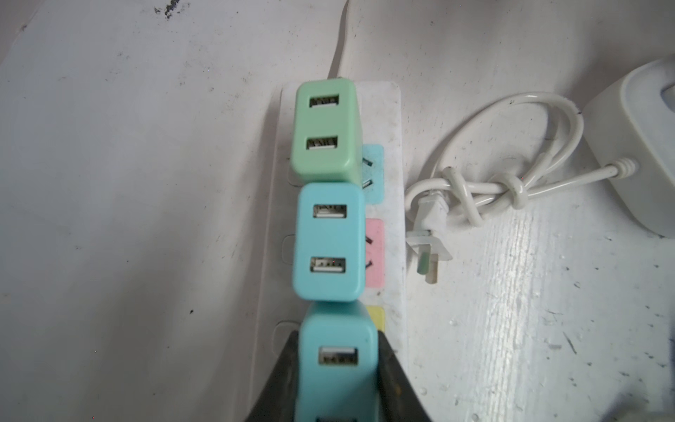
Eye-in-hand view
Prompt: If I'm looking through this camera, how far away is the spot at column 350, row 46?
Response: 19.5 cm

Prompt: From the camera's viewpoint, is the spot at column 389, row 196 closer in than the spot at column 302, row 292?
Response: No

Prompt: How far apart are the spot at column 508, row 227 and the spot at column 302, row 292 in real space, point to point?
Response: 14.3 cm

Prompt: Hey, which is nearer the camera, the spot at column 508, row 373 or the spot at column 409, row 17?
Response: The spot at column 508, row 373

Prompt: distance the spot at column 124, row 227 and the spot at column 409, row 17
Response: 27.2 cm

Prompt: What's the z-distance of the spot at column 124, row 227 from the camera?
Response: 17.4 cm

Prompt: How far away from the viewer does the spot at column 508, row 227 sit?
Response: 15.2 cm

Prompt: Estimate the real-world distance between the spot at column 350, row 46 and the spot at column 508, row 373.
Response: 23.6 cm

